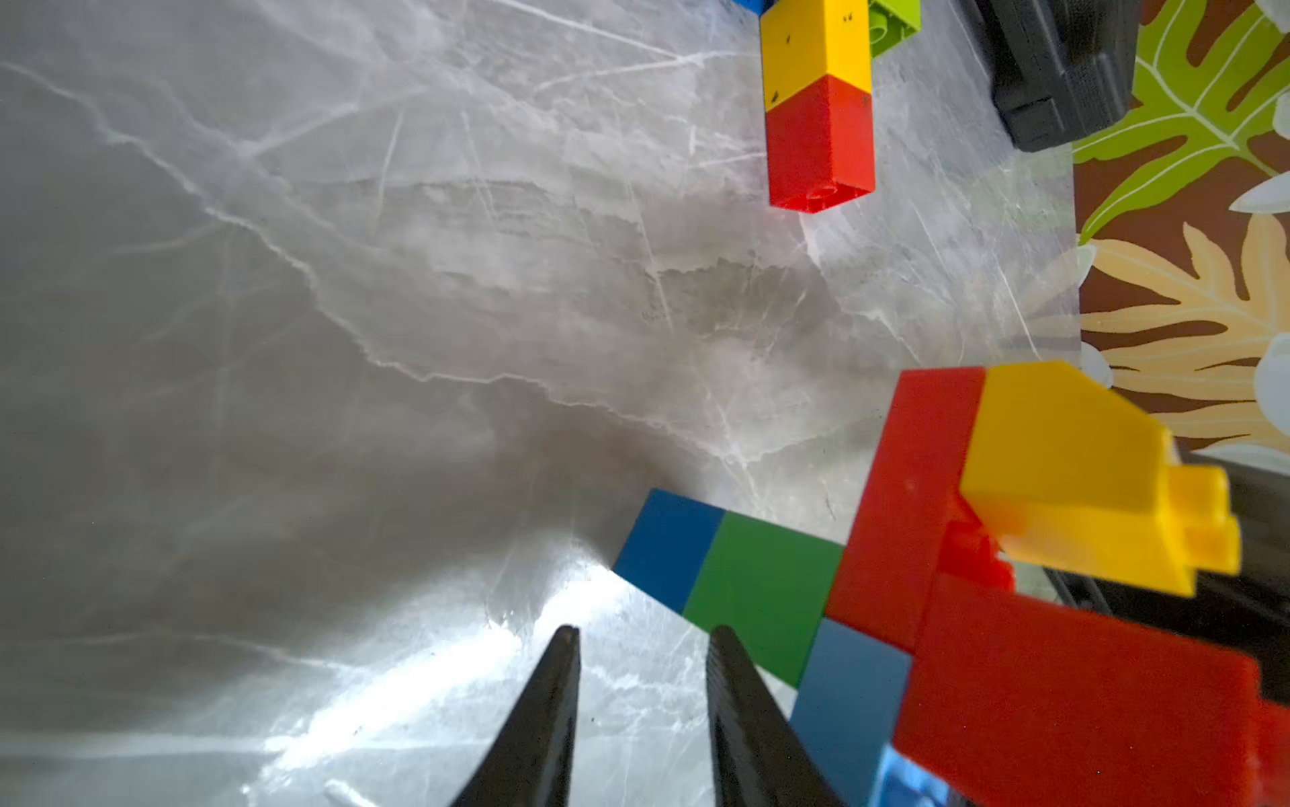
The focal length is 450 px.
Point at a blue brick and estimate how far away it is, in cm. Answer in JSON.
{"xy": [669, 542], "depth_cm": 14.8}
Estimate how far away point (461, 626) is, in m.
0.131
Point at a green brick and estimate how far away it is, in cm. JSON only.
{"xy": [763, 584], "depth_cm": 11.9}
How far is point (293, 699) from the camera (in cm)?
10.9
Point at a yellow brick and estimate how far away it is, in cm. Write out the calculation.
Location: (813, 31)
Opposite edges: (762, 56), (870, 50)
Apparent span = sqrt((870 - 762)^2 + (56 - 50)^2) = 108 px
True span ≈ 4.4 cm
Distance = focal length * true span / apparent span = 450 * 4.4 / 108 = 18.3 cm
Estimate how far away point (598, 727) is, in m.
0.157
